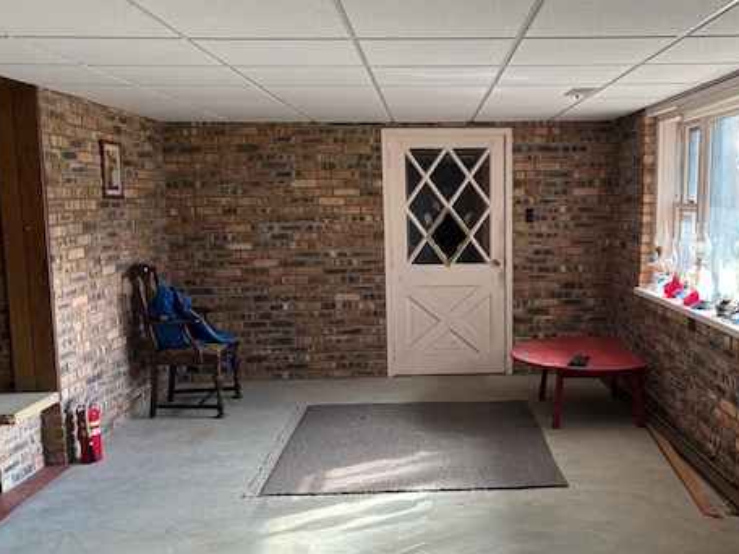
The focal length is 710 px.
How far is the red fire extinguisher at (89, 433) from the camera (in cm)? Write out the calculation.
Edges: (87, 403), (93, 462)
True size: about 37.5 cm
Size in pixels = sqrt((93 - 87)^2 + (462 - 403)^2) = 59 px
Depth = focal length * true size / size in pixels = 710 * 37.5 / 59 = 451.3 cm
